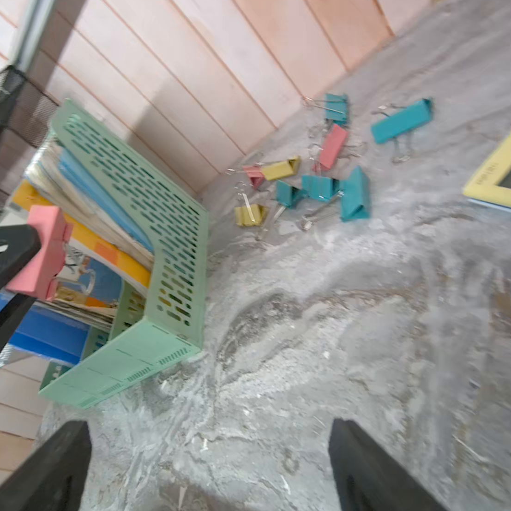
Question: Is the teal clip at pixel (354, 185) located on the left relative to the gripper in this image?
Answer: Nope

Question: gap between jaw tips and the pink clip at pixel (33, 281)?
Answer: 14.2 cm

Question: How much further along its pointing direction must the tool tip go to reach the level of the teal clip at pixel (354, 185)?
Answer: 25.5 cm

